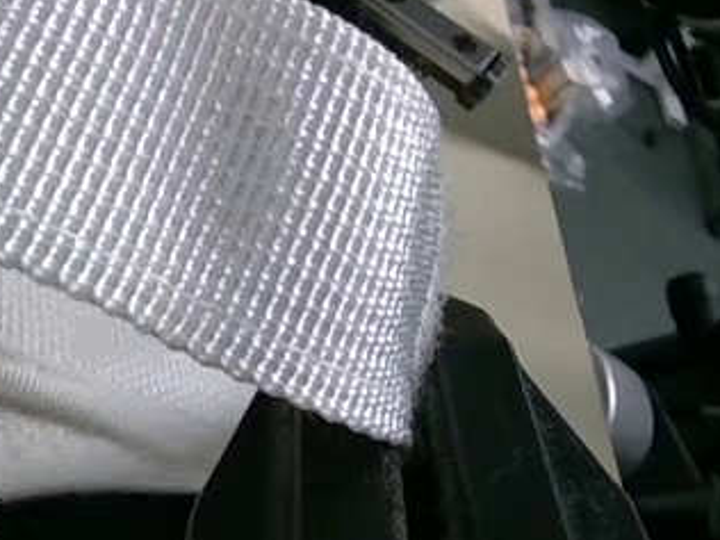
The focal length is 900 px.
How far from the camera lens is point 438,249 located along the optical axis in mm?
74

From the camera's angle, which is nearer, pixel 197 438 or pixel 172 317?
pixel 172 317

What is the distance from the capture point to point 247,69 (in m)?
0.062

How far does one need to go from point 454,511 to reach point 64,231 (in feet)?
0.107

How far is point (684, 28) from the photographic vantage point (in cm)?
33.8

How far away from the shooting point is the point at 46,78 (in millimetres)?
56

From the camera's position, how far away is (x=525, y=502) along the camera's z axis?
0.064 metres

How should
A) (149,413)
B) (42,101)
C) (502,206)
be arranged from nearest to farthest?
1. (42,101)
2. (149,413)
3. (502,206)

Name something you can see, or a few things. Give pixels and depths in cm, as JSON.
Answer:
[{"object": "curled strap", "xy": [135, 133], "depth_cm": 5.9}]

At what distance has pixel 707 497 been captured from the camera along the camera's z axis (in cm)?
42.6

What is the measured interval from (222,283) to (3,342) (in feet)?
0.218

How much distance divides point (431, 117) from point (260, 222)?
1.8 cm

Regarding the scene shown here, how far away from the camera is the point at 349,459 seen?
0.210 ft

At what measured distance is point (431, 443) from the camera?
2.69 inches

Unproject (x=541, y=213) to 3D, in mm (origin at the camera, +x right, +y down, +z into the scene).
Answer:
(66, -21, 337)

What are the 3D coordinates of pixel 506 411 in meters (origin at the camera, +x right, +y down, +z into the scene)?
(0.011, 0.011, 0.071)

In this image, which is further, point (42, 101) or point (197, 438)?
point (197, 438)
